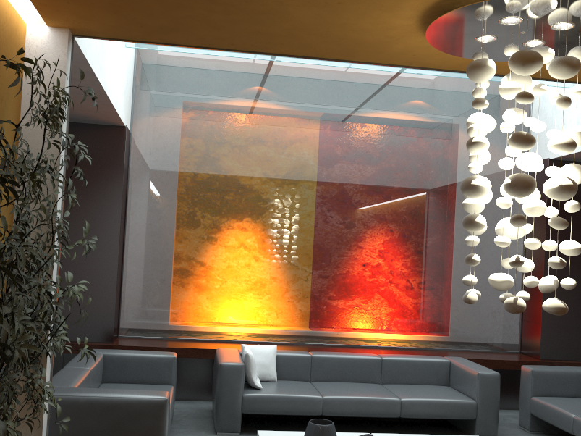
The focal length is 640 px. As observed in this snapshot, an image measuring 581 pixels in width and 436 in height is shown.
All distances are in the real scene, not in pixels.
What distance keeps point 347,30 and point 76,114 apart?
378 centimetres

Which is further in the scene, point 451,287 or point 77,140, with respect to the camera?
point 451,287

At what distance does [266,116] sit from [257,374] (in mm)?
3138

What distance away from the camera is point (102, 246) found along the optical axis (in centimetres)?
699

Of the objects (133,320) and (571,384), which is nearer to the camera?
(571,384)

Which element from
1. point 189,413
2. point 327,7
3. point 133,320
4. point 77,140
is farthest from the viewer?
point 133,320

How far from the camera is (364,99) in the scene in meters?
8.00

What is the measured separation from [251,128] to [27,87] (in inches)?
160

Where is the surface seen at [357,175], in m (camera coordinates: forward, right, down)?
(7.94, 0.82, -0.52)

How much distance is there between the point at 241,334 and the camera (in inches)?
301

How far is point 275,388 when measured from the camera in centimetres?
613

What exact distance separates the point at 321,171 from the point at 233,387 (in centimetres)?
307

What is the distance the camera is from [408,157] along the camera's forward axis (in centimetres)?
804

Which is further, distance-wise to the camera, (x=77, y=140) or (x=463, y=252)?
(x=463, y=252)

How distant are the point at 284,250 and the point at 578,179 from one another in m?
4.77

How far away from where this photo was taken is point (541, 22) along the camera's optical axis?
10.8ft

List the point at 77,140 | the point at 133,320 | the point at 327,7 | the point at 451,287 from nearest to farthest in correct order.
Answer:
the point at 327,7
the point at 77,140
the point at 133,320
the point at 451,287

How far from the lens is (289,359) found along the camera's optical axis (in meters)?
6.62

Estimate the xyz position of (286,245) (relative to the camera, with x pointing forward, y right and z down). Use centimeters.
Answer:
(777, -5, 33)

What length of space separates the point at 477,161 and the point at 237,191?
4691 millimetres

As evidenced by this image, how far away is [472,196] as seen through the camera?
10.7ft

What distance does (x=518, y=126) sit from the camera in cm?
828

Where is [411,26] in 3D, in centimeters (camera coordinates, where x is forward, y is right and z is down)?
(363, 67, -107)
